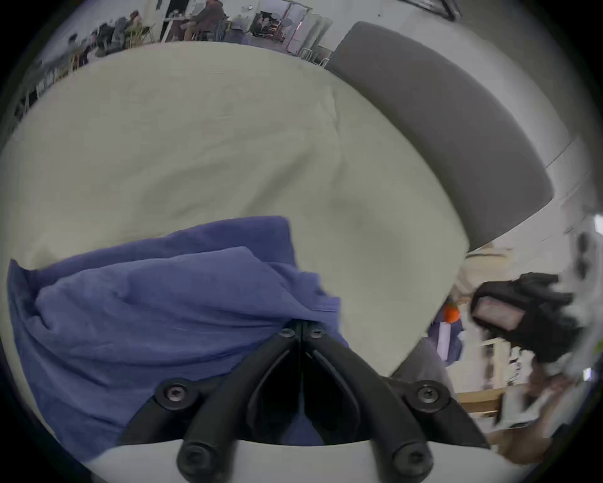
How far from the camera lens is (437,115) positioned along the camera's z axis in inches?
19.22

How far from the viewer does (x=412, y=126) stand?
1.985ft

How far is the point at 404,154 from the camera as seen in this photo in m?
0.51

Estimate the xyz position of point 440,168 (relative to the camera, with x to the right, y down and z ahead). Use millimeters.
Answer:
(583, -309, 561)

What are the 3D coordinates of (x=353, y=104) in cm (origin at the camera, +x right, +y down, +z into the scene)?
(19.2, -51.5, 52.2)

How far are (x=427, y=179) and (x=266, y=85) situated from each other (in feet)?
1.92

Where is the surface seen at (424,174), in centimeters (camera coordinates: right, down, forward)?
(44.3, -24.6, 51.9)

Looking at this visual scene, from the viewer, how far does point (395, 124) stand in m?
0.67

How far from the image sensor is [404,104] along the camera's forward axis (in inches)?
23.36

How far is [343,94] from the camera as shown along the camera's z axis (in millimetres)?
548

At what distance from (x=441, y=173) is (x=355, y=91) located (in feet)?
2.23

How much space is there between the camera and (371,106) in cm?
67.6

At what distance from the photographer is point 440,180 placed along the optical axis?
0.58 m

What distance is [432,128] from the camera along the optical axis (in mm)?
532
